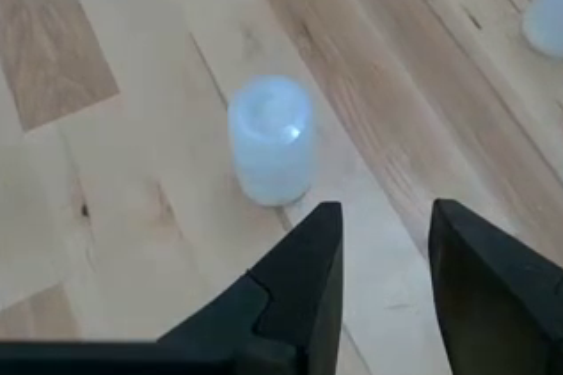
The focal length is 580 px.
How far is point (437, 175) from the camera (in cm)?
27.3
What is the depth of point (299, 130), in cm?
21.1
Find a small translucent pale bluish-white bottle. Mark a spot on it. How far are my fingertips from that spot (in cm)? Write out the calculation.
Where the fingertips would meet: at (388, 225), depth ~ 10.9 cm
Small translucent pale bluish-white bottle: at (269, 107), depth ~ 21.3 cm
Ahead = object depth - fingertip depth = 21.3 - 10.9 = 10.4 cm
Right of the fingertips ~ -3.4 cm
Down from the fingertips ~ -2.6 cm
Distance = sqrt(ahead**2 + right**2 + down**2) = sqrt(10.4**2 + (-3.4)**2 + (-2.6)**2) = 11.2 cm
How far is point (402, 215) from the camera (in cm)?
26.3
